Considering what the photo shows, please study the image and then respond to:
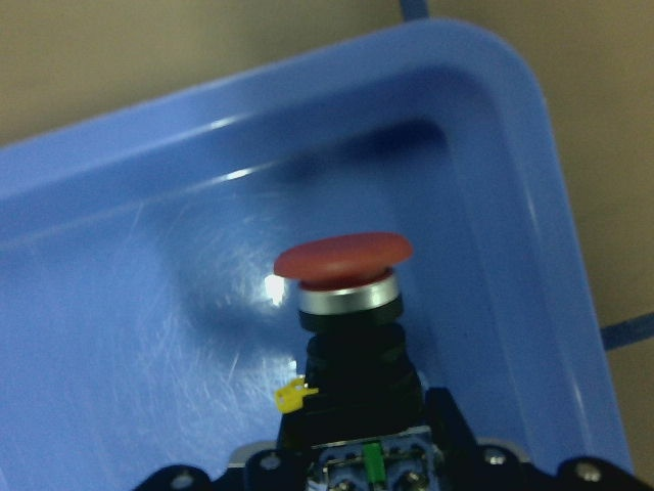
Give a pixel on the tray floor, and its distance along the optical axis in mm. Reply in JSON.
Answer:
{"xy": [153, 257], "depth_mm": 198}

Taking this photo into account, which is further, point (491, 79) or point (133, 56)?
point (133, 56)

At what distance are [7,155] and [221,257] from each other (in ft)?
0.270

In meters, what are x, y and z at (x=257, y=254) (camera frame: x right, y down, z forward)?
(-0.031, 0.004, 0.199)

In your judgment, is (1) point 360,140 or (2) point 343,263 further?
(1) point 360,140

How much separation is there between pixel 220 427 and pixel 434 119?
0.159 metres

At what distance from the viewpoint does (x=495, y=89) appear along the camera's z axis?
0.161 meters

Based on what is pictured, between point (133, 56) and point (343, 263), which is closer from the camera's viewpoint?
point (343, 263)

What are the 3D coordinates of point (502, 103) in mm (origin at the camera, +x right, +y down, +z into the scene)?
(59, -48, 162)

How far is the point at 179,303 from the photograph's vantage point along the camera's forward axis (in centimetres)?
20.0

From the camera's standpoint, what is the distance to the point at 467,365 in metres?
0.205

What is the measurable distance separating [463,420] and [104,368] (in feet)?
0.491

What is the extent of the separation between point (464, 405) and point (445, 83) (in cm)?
13.4

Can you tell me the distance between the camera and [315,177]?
0.644 ft

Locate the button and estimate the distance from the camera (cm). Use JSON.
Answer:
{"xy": [345, 269], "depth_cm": 12.3}

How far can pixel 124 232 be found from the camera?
0.197 meters

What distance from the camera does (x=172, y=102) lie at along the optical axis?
155 mm

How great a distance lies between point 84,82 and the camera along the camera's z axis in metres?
0.194

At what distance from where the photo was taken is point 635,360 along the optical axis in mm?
208
